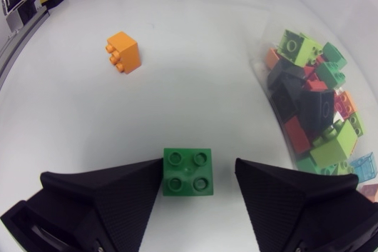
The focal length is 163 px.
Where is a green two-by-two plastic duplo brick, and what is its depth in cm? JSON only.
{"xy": [187, 171], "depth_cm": 9.9}
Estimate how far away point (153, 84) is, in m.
0.146
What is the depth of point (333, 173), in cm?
7.9
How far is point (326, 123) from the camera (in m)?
0.085
